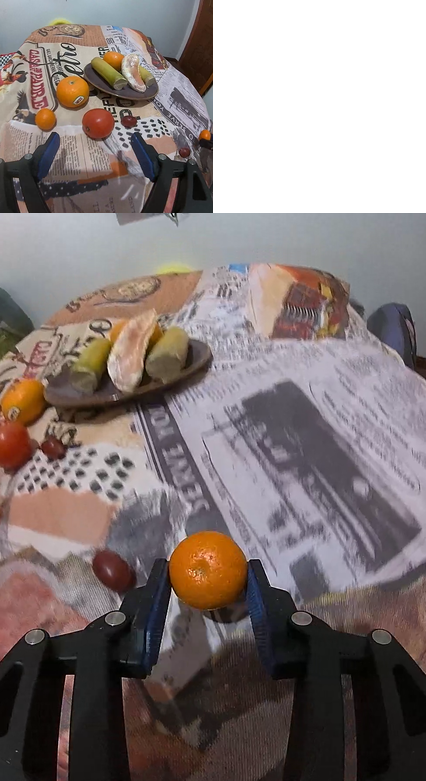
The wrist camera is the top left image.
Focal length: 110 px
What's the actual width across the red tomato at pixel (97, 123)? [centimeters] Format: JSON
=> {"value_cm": 5.0}
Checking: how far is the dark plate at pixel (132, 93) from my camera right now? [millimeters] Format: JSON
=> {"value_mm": 244}
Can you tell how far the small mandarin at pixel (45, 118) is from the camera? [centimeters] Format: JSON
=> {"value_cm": 17.2}
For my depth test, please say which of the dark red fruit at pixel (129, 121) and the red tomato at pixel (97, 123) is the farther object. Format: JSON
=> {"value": "dark red fruit"}
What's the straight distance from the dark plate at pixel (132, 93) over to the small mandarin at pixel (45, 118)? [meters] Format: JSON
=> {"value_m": 0.186}
